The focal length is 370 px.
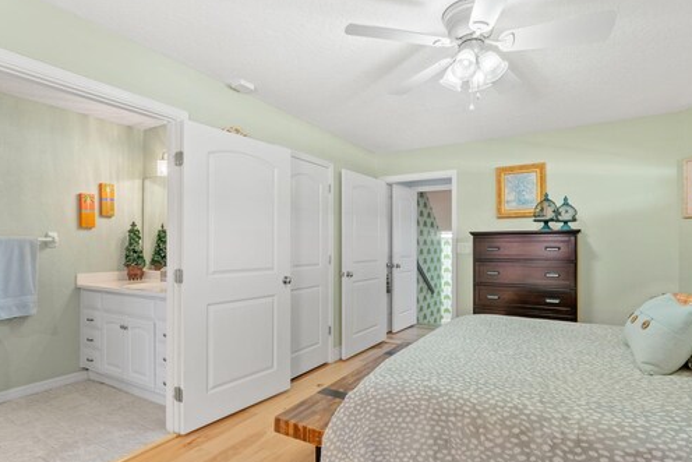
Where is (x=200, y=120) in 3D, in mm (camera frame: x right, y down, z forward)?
(-951, -719, 2581)

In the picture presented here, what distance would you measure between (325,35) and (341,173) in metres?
1.78

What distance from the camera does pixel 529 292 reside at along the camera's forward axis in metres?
3.02

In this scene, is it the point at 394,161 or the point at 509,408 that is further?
the point at 394,161

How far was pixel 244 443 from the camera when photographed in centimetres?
215

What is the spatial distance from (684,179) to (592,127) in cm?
86

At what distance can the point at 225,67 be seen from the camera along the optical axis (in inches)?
98.5

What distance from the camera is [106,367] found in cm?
311

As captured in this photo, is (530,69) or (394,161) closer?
(530,69)

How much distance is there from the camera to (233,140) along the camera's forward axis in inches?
103

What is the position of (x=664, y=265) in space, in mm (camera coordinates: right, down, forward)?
(2757, 303, 2928)

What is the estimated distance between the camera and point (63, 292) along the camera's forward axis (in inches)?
130

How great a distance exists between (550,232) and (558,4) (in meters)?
1.80

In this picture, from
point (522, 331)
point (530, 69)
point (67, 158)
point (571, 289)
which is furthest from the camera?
point (67, 158)

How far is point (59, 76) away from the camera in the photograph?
1.95 metres

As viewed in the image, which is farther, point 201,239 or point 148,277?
point 148,277

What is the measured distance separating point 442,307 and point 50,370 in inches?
185

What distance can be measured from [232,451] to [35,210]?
8.53 ft

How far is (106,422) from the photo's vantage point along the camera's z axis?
2470 millimetres

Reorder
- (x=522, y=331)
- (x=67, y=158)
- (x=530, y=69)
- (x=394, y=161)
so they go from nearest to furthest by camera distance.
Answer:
(x=522, y=331) < (x=530, y=69) < (x=67, y=158) < (x=394, y=161)

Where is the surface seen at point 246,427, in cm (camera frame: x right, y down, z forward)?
(-63, 128, 234)

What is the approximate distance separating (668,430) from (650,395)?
241 millimetres

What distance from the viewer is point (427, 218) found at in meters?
5.68
